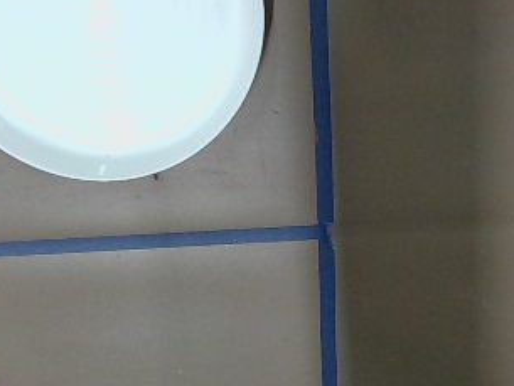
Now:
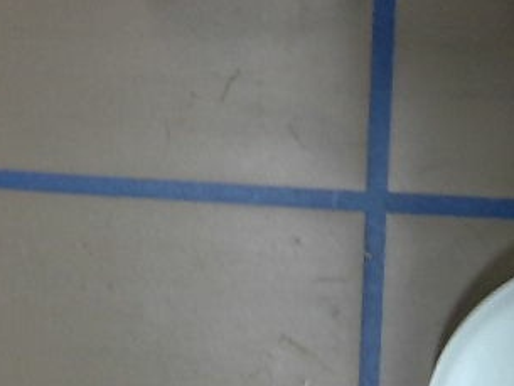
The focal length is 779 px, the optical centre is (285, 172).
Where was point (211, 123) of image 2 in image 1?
out of view
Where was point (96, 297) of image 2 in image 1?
out of view
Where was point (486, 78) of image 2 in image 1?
out of view
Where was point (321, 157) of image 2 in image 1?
out of view
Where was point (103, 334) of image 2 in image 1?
out of view
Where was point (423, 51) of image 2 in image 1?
out of view
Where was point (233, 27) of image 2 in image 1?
out of view
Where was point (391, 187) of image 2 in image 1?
out of view
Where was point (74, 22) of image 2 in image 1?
out of view
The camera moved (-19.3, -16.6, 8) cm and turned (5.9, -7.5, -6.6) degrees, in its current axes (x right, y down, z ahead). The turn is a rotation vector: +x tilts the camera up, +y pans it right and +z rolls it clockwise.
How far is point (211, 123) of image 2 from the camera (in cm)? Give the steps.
In image 1: out of view, so can't triangulate
Depth by eye ≈ 36.7 cm
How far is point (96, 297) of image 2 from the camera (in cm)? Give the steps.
In image 1: out of view, so can't triangulate
Depth by eye ≈ 39.8 cm
